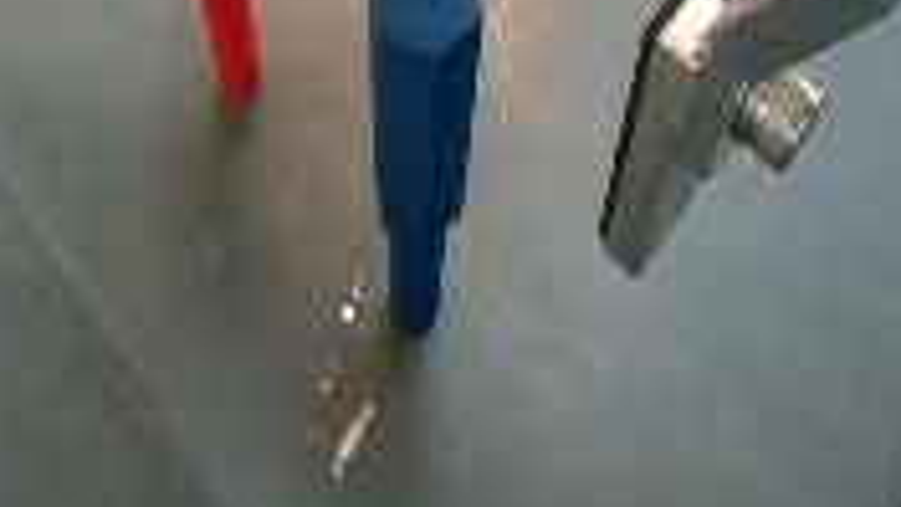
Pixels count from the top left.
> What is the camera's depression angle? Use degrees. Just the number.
62
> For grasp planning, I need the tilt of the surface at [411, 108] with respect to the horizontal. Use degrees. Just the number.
89
